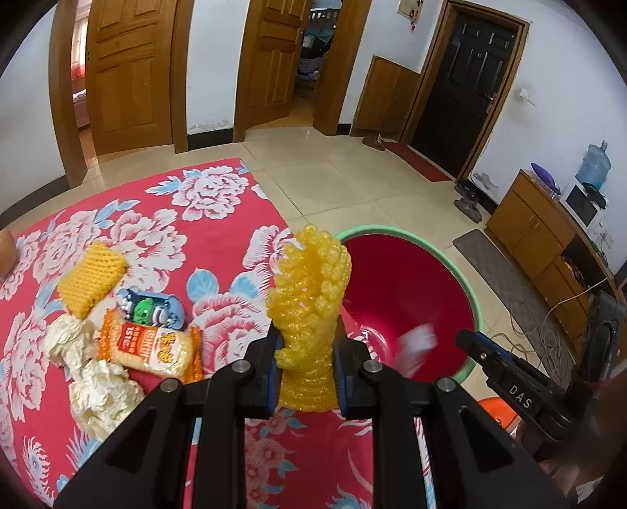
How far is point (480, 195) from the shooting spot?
1.847 meters

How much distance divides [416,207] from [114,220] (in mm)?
1592

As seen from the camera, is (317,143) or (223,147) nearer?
(223,147)

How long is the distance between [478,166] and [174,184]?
2.448 m

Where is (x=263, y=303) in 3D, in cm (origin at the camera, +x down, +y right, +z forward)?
(4.0, -4.2, 21.1)

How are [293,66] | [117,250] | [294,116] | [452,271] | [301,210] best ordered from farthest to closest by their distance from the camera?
1. [294,116]
2. [293,66]
3. [301,210]
4. [452,271]
5. [117,250]

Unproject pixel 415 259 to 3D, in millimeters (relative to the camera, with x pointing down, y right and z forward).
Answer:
(0, 165, 354)

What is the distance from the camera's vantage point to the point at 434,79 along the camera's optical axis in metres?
1.820

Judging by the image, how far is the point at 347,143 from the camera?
6.542 feet

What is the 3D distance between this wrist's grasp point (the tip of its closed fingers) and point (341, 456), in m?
0.115

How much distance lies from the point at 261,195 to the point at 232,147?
155.1cm

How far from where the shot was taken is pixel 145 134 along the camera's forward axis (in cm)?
135.4

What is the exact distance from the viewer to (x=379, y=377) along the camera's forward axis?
68 millimetres

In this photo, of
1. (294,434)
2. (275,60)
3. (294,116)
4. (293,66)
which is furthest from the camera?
(294,116)

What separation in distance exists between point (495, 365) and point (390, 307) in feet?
1.072

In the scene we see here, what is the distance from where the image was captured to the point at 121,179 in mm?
1155

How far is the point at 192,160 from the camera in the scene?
4.559 ft

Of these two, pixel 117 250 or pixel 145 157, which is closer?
pixel 117 250

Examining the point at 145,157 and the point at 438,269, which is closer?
the point at 438,269

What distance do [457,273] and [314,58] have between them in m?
4.263

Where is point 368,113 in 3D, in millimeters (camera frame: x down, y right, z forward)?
(-1447, 573, 2025)

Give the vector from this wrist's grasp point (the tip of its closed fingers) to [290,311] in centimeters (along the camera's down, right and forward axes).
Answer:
(-1.3, -0.8, -3.0)

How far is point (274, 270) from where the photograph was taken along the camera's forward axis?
0.782ft

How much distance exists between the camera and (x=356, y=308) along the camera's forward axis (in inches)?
18.78

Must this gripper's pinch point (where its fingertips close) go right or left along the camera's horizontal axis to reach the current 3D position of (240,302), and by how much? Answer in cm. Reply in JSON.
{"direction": "left", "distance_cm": 6.2}

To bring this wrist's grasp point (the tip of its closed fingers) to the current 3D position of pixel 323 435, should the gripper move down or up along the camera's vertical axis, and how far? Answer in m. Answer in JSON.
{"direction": "down", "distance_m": 0.096}

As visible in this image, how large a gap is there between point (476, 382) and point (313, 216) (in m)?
1.098
